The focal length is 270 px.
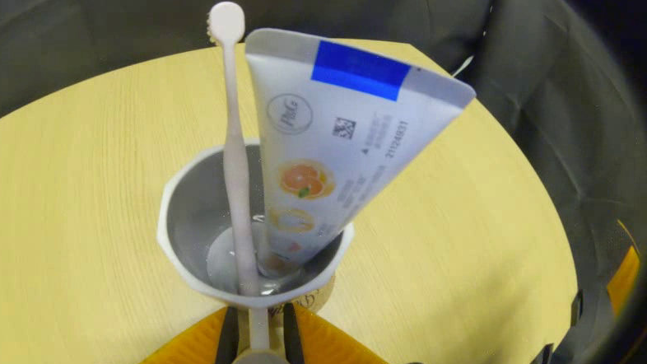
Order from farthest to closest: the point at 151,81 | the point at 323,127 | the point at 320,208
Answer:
the point at 151,81 → the point at 320,208 → the point at 323,127

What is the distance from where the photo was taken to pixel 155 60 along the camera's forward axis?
0.368 meters

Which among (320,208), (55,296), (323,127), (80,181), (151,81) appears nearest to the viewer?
(323,127)

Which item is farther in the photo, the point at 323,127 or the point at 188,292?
the point at 188,292

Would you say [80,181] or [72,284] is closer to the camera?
[72,284]

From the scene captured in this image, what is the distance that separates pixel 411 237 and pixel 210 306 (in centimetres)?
24.4

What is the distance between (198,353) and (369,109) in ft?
0.398

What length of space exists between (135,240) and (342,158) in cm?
27.0

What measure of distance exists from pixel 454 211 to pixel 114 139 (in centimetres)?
50.2

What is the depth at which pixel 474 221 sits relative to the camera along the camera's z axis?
0.353 m

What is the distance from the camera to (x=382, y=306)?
25.4cm

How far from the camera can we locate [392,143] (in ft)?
0.227

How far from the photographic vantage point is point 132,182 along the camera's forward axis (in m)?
0.259

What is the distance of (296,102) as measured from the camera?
0.211ft

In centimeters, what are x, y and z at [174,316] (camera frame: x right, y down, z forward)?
(-13.7, 15.2, 19.5)

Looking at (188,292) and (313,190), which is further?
(188,292)

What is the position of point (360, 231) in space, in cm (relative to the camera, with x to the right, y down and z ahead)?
(4.4, 6.2, 29.4)

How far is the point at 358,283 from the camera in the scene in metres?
0.262

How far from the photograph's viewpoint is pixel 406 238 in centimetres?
30.4

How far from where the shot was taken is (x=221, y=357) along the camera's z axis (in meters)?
0.081

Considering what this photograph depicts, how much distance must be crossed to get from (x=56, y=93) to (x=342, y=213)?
23.31 inches

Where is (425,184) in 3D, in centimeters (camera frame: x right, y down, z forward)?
(14.5, 0.2, 35.4)

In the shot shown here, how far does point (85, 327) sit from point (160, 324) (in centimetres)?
10.1
